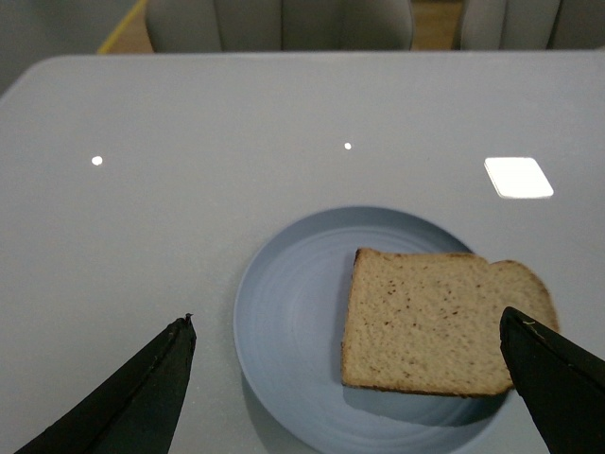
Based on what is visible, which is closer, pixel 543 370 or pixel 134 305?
pixel 543 370

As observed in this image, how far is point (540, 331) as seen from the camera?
0.088m

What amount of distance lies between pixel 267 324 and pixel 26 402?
0.571 ft

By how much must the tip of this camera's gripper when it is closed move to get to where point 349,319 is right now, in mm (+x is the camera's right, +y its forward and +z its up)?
(23, 160, -39)

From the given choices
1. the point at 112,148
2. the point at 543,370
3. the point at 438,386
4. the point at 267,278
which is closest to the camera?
the point at 543,370

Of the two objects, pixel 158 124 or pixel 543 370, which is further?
pixel 158 124

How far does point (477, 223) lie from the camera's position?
0.356m

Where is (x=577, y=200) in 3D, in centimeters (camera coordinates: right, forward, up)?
(27.5, 37.5, 3.2)

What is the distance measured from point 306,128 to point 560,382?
0.415m

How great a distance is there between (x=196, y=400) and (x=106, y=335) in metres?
0.093

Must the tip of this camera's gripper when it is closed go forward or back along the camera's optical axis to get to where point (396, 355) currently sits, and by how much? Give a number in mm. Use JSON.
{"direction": "forward", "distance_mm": 139}

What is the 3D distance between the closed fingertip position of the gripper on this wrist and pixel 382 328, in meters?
0.164

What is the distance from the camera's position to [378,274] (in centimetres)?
28.3

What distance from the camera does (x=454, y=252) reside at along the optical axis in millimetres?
297

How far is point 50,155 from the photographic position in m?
0.436

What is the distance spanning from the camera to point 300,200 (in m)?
0.377

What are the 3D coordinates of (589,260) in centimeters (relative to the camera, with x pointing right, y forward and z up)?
(25.1, 32.7, -2.5)

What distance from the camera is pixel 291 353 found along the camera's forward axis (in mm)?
263

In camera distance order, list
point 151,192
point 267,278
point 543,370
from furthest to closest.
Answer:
point 151,192
point 267,278
point 543,370

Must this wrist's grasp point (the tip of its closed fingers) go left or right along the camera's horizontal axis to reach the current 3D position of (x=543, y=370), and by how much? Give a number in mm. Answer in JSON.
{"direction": "right", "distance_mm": 44}

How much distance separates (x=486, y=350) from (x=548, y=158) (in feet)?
0.954

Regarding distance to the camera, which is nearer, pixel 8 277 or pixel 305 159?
pixel 8 277

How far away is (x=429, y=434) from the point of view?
0.230 meters

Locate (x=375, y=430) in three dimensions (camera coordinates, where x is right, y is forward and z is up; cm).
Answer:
(4.6, 23.4, -12.4)

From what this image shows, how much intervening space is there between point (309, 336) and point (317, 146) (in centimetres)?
23.8

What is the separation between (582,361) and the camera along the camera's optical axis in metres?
0.078

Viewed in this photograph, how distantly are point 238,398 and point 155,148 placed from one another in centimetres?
30.9
